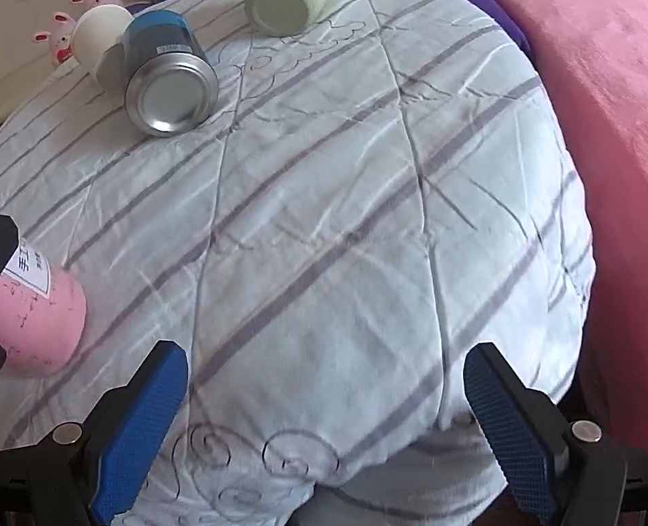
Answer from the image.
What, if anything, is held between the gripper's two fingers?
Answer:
The gripper is not holding anything between its fingers.
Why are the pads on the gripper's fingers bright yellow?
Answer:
The pads on the gripper's fingers are blue, not yellow.
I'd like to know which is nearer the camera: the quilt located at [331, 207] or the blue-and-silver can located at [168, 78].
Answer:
The quilt.
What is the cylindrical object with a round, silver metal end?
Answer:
A metal can
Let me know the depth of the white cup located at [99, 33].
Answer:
30.2 cm.
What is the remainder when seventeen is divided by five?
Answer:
Two
